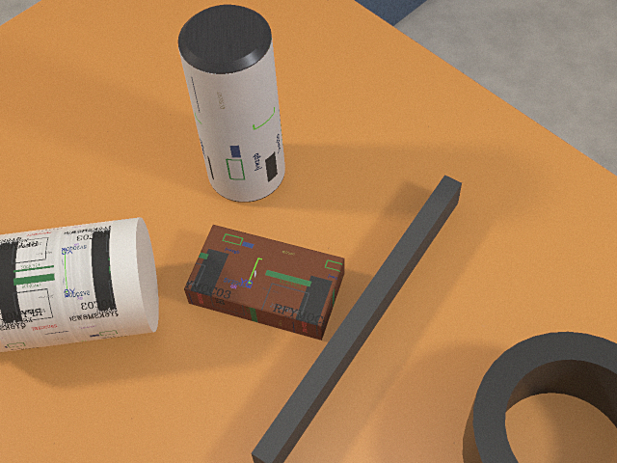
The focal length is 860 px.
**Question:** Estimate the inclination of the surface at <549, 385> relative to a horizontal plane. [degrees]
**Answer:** 90

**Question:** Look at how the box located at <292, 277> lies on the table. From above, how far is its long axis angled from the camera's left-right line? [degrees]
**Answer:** 18

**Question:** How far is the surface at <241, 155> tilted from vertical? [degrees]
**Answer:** 0

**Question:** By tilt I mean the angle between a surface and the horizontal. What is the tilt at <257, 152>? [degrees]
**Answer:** 90

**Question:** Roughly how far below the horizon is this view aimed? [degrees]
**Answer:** 58

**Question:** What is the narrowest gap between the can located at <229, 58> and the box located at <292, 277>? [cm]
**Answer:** 3.0

